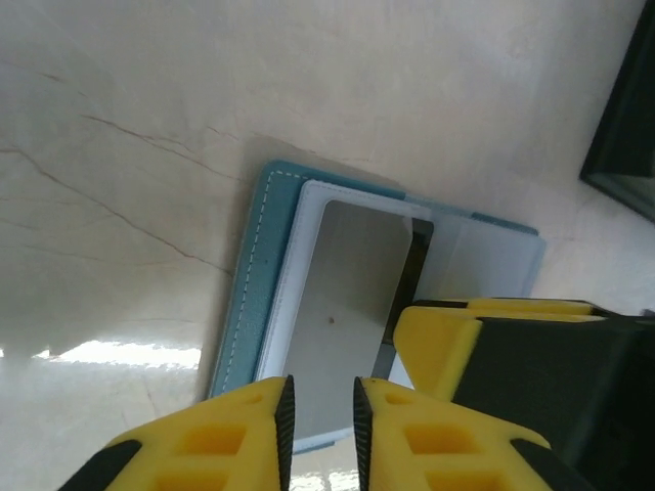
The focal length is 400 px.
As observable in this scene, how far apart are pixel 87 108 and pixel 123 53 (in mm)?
15

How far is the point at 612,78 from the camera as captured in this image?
21.0cm

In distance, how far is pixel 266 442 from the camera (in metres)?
0.062

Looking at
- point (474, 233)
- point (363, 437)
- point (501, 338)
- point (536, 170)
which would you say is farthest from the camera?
point (536, 170)

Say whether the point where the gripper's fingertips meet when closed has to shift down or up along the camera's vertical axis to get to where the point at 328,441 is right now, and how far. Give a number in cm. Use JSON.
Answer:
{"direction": "down", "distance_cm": 3.9}

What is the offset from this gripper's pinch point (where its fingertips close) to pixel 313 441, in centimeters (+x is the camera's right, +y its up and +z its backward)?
(-0.4, -3.7, -5.5)

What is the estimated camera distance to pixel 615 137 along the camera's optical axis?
0.692 ft

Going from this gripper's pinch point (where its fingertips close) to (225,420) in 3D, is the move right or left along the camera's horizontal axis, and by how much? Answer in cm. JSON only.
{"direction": "left", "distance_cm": 1.8}

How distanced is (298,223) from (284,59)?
46 millimetres

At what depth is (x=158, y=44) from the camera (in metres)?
0.093

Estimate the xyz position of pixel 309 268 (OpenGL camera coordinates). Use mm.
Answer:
(-4, -7, -125)

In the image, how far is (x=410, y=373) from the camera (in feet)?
0.442

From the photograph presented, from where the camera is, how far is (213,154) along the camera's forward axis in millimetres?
108

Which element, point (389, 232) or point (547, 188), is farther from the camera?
point (547, 188)

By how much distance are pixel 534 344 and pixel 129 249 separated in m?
0.110

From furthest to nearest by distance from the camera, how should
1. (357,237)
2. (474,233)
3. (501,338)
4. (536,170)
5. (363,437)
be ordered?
(536,170) > (474,233) > (357,237) > (501,338) > (363,437)

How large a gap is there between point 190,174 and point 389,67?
0.241 feet

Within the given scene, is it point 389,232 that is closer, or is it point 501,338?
point 501,338

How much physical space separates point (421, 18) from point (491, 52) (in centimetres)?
4.0

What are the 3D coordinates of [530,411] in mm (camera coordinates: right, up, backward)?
(56, -44, -106)

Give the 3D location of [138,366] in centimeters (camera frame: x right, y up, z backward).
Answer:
(-5.2, -3.4, -11.3)

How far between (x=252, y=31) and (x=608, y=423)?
137 millimetres

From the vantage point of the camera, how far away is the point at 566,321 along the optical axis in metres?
0.107

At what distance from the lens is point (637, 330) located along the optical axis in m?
0.098

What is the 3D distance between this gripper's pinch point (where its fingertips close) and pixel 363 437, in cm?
1.5

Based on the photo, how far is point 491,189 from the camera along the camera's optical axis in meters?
0.180

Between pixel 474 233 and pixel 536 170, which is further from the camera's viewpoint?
pixel 536 170
